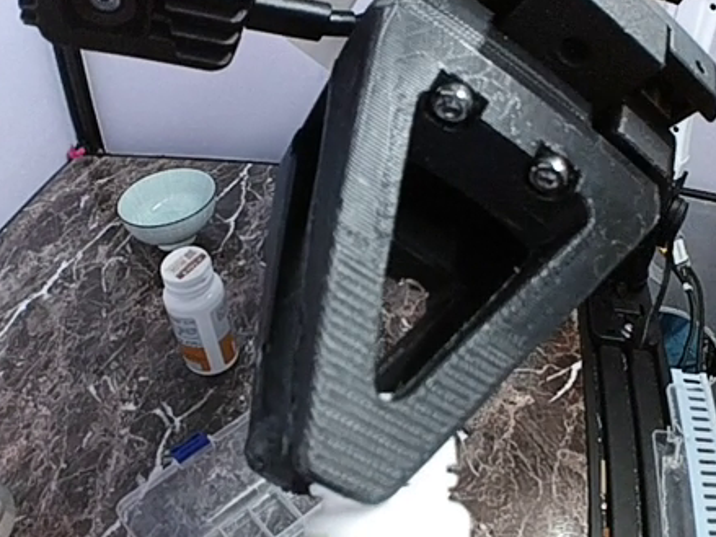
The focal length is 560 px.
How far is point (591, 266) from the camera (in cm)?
9.4
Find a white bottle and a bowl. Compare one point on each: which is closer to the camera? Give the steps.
White bottle: pixel (194, 294), depth: about 40.7 cm
Bowl: pixel (170, 204), depth: about 59.0 cm
Depths: 40.7 < 59.0
Closer to the camera: white bottle
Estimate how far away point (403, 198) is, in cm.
11.9
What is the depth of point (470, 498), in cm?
38.8
